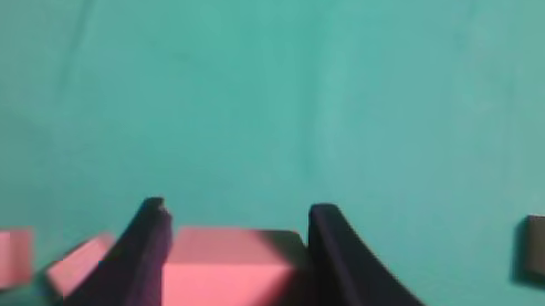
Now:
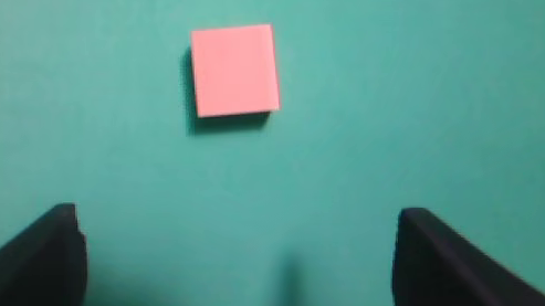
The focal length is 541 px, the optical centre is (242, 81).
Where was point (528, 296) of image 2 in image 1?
on the gripper
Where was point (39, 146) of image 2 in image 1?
[385, 255]
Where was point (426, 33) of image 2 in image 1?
out of view
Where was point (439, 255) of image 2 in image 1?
on the gripper
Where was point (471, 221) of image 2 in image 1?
out of view
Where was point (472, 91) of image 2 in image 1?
out of view
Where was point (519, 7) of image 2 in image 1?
out of view
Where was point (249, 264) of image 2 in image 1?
out of view
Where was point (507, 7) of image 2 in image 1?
out of view
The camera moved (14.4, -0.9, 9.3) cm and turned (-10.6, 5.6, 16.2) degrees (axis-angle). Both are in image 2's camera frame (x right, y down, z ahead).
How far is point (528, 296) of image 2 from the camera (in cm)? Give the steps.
In image 1: it moves with the camera, so can't triangulate
Depth: about 8.2 cm
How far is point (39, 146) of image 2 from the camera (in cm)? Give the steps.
In image 1: (385, 255)
Lens distortion: small
With the camera's turn undone = (385, 255) rotated by (10.6, -5.6, -16.2) degrees = (353, 112)
Disparity in x = 353 - 39 = 314 px
Pixels from centre = 353 - 242 = 111 px
Depth = (focal length * move right - pixels from centre * move ahead) / disparity = (541 * 14.4 - 111 * 9.3) / 314 = (7790.4 - 1032.3) / 314 = 6758.1 / 314 = 21.5 cm
